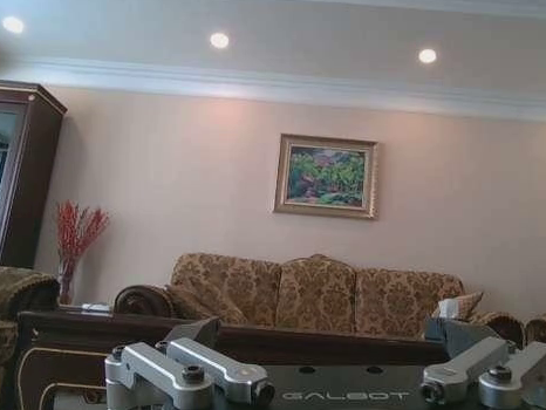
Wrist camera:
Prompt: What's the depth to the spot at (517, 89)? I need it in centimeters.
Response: 360.3 centimeters from the camera.

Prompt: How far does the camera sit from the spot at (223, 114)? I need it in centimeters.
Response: Looks like 380.9 centimeters.

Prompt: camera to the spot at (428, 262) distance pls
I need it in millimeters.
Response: 3396 millimeters from the camera.

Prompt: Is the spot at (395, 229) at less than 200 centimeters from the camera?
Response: nope

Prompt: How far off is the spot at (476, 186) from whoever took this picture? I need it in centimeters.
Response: Depth: 352.5 centimeters.

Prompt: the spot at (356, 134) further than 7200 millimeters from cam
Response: nope

